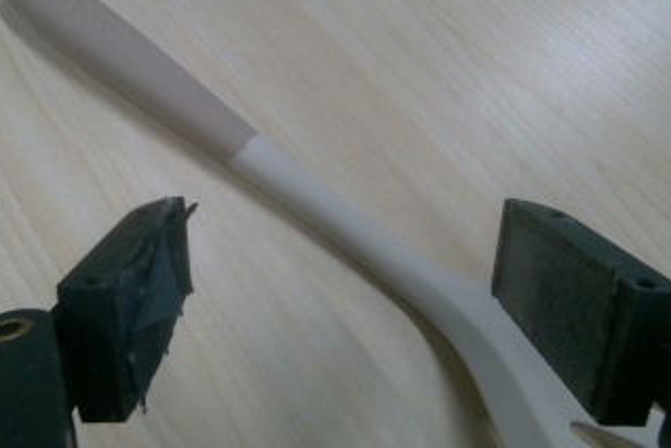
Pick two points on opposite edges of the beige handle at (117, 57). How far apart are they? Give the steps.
True span: about 2.1 cm
Edge pixels: (102, 78), (136, 33)
Apparent span = sqrt((136 - 102)^2 + (78 - 33)^2) = 56 px
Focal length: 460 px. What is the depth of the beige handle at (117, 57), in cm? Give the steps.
Depth = focal length * true span / apparent span = 460 * 2.1 / 56 = 17.2 cm
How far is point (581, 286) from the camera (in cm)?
7.4
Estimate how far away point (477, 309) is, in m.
0.149
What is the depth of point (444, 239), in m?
0.166
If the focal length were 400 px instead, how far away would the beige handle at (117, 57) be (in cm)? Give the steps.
Depth = focal length * true span / apparent span = 400 * 2.1 / 56 = 15.0 cm
